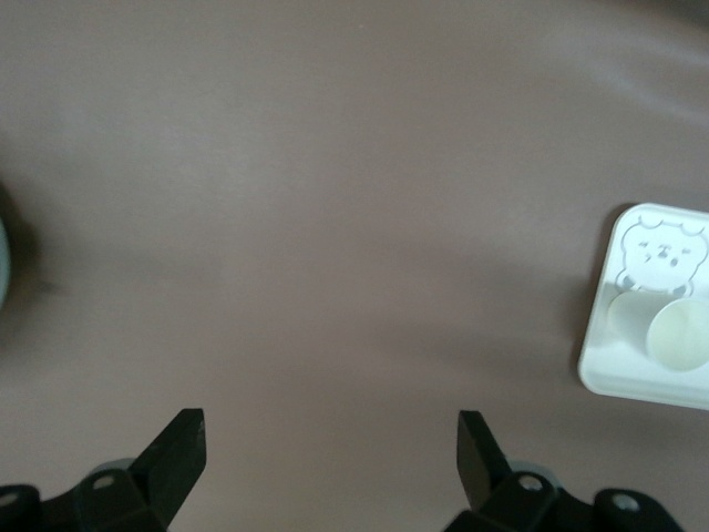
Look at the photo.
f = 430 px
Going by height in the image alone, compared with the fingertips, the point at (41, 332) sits higher.
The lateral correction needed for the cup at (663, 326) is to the right.
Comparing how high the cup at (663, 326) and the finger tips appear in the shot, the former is higher.
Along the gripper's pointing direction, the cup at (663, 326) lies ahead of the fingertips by 24.3 cm.
